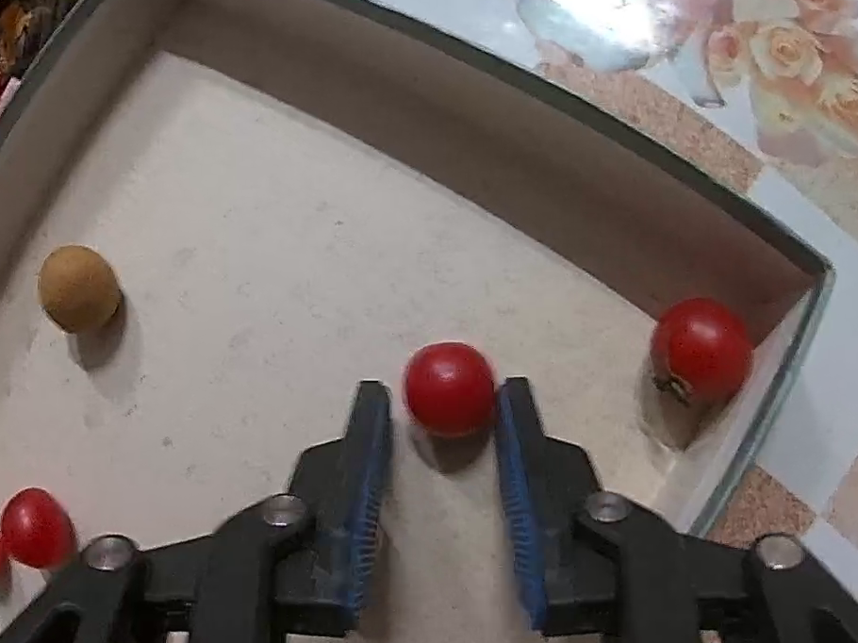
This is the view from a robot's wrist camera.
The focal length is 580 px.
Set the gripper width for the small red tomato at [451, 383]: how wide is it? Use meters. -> 0.018 m
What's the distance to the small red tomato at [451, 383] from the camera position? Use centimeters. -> 10.9 cm
